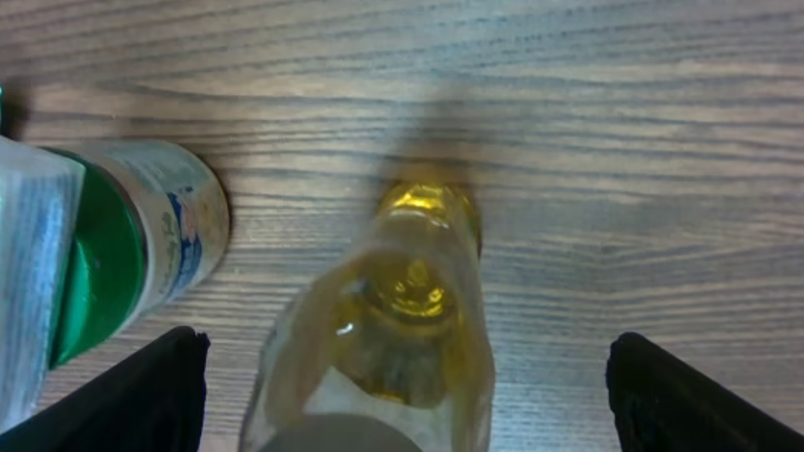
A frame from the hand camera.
does the green-banded container @ column 136, row 255 fall within 20 cm of gripper tips
Yes or no?
Answer:
yes
